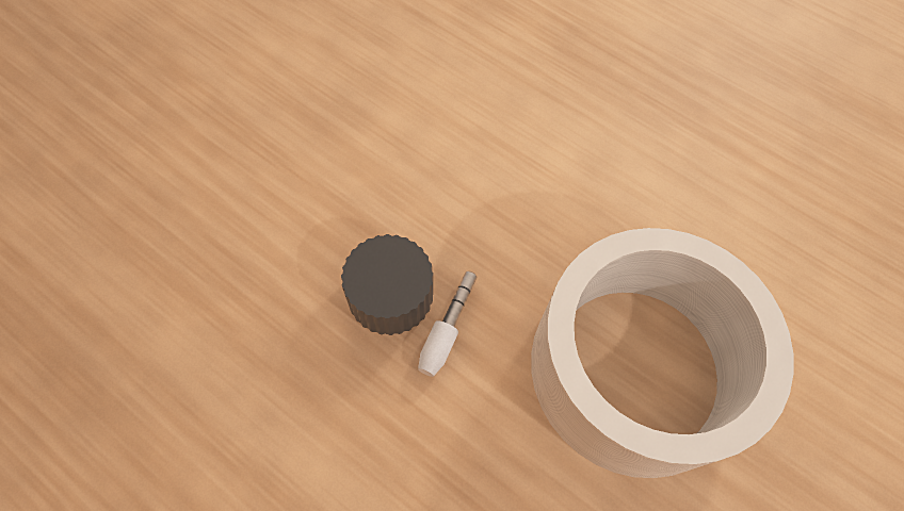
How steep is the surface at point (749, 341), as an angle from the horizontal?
~90°

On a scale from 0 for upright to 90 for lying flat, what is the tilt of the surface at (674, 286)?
~0°

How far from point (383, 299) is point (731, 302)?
~5.9 inches

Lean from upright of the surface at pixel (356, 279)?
~90°

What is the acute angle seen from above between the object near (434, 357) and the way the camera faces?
~21°

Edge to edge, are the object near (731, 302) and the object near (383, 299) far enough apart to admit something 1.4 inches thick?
Yes

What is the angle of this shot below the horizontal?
~65°

